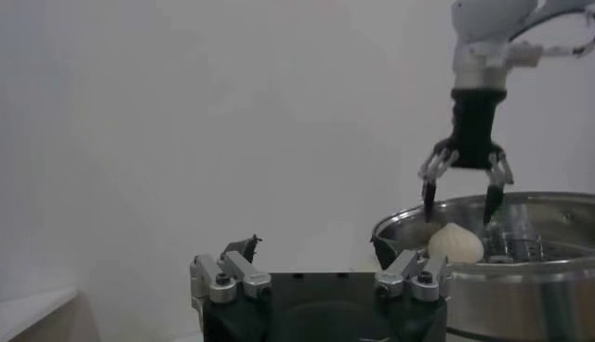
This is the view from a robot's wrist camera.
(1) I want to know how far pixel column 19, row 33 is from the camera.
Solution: roughly 60.5 cm
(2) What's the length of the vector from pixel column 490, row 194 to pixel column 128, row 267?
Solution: roughly 71.9 cm
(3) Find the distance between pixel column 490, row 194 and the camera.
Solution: roughly 42.9 cm
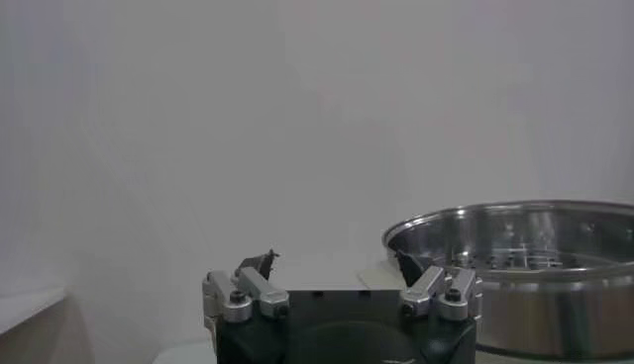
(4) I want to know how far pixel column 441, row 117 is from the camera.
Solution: roughly 69.1 cm
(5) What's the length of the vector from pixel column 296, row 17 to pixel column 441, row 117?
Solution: roughly 36.1 cm
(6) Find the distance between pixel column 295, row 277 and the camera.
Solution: roughly 70.9 cm
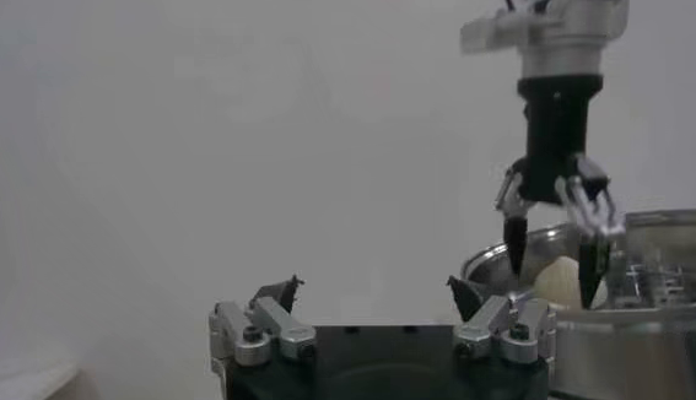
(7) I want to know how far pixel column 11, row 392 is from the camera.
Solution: roughly 62.7 cm
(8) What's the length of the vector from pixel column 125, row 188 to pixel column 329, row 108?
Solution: roughly 35.8 cm
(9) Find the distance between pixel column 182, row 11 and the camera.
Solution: roughly 63.7 cm
